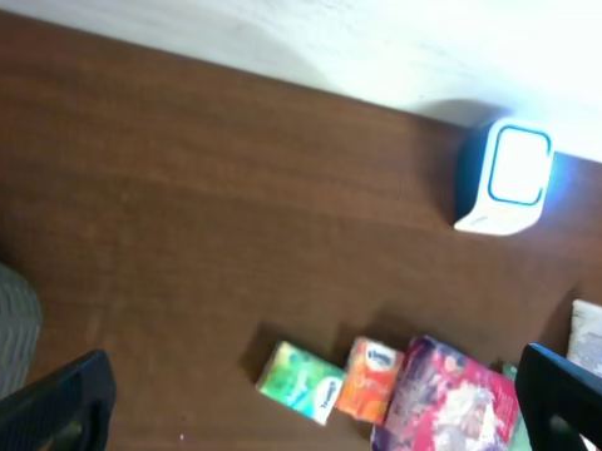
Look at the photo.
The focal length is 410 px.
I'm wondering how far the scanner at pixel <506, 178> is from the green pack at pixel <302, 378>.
30.9 cm
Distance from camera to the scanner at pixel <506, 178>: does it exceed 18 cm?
yes
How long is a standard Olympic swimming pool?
An Olympic swimming pool is 50 metres long.
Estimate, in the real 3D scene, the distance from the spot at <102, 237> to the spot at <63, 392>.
36.1 cm
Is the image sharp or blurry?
Slightly blurry
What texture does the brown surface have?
Wood grain
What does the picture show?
A brown wooden surface holds a few small colourful packs and a white and dark device with a bright glowing face, with dark gripper fingers at the lower edges.
